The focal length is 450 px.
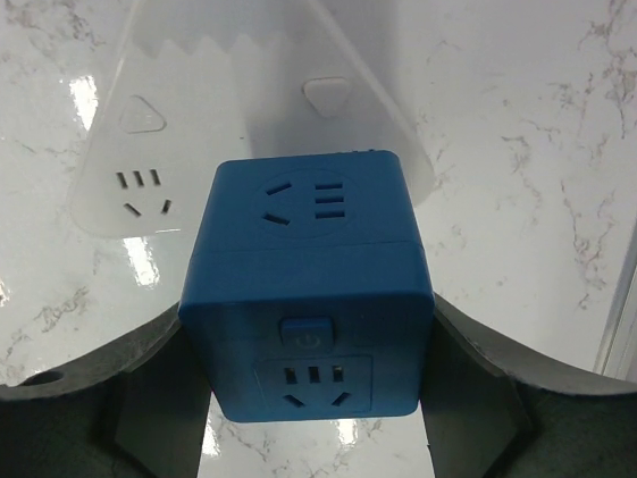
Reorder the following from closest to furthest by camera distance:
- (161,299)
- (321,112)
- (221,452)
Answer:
1. (321,112)
2. (161,299)
3. (221,452)

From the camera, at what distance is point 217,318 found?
10.3cm

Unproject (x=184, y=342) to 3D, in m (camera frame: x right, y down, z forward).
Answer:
(-0.032, 0.025, 0.106)

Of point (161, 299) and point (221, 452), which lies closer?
point (161, 299)

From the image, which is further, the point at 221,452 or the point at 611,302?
the point at 221,452

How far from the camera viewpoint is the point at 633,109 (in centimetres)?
20.6

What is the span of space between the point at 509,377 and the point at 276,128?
11.7cm

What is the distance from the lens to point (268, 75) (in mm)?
148

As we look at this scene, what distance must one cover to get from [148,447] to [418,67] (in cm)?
17.3

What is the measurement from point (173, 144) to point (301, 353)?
0.095 m

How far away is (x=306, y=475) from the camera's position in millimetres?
322

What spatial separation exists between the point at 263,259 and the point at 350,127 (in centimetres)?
7.6

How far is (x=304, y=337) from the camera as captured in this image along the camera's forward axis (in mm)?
105

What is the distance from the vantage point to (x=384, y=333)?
0.107 m

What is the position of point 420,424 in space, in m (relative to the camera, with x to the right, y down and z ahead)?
(0.070, 0.126, 0.304)

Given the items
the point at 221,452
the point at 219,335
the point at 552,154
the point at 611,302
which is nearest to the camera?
the point at 219,335

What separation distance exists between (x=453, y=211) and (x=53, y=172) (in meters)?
0.191

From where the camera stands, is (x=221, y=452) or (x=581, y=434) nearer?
(x=581, y=434)

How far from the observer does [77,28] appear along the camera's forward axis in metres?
0.173

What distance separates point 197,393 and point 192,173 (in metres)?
0.086

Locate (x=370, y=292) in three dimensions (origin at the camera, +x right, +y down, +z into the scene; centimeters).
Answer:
(1.2, 1.2, 10.0)

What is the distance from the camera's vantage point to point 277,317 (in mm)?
102

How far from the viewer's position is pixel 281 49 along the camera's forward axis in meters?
0.143
